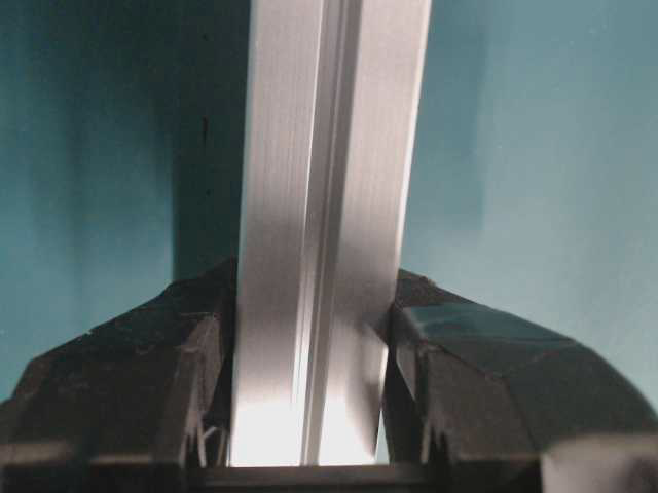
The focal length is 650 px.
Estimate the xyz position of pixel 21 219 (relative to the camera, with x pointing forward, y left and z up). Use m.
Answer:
(0.156, 0.071, 0.005)

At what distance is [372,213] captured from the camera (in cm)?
11.7

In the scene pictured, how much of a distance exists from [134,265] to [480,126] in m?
0.089

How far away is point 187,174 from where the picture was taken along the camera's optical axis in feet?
0.504

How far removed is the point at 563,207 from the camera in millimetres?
159

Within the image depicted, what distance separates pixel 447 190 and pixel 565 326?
0.164 ft

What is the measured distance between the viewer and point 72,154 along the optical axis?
152mm

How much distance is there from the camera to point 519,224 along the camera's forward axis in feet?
0.525

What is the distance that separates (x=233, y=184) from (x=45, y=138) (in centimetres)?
4.4

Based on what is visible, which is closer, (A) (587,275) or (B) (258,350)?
(B) (258,350)

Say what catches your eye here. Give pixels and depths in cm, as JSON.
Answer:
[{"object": "rail", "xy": [324, 205], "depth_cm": 12.0}]

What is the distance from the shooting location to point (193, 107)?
14.9cm

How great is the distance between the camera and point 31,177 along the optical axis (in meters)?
0.153

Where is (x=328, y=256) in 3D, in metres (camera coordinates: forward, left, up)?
(0.120, -0.002, -0.003)

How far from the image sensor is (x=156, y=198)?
0.509 ft

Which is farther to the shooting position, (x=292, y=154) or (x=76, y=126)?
(x=76, y=126)

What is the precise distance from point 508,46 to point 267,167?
0.070 m
